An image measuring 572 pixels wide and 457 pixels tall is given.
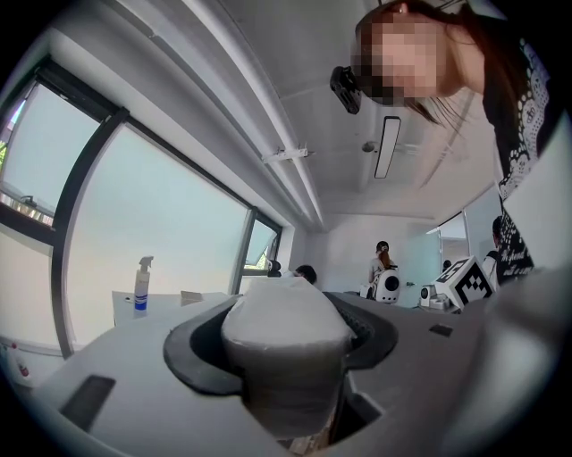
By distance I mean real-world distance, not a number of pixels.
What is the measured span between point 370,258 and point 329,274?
946 mm

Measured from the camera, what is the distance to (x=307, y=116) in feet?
5.622

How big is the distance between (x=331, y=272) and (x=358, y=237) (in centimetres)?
98.6

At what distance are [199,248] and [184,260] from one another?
0.604ft

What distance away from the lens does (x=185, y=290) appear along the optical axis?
100.2cm

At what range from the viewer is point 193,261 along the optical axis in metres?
1.097

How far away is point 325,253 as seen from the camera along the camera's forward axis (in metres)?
2.936

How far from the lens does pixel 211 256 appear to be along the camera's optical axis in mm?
1288

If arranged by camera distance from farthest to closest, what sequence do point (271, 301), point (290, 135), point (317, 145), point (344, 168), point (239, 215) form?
point (344, 168) → point (317, 145) → point (239, 215) → point (290, 135) → point (271, 301)

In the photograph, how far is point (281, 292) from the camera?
0.107m

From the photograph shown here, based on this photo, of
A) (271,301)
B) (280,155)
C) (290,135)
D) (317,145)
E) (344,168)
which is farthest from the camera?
(344,168)

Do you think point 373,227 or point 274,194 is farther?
point 373,227

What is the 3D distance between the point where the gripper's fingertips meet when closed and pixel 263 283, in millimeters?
30

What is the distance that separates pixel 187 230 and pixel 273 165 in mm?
988

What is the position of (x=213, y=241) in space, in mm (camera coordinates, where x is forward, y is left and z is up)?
(1307, 749, -135)

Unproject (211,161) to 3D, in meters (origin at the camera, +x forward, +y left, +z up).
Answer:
(0.939, 0.590, 0.543)

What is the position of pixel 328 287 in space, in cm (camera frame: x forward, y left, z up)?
(267.4, -92.7, -127.3)

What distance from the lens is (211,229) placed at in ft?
4.202

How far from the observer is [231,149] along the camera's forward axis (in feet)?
3.288

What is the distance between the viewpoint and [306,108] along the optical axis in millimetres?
1585

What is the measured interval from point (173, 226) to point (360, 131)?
2.783 meters

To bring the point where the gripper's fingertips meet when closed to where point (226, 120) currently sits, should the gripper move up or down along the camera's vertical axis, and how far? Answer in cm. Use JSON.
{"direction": "up", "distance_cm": 86.0}

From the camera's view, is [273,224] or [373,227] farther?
[373,227]

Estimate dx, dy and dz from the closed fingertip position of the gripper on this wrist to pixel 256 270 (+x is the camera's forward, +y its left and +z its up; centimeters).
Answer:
(179.9, 42.0, -57.1)

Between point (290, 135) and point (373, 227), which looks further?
point (373, 227)

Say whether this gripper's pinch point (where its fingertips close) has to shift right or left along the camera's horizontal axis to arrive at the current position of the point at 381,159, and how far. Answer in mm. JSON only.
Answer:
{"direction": "right", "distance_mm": 1448}

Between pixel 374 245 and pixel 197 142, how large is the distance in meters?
3.267
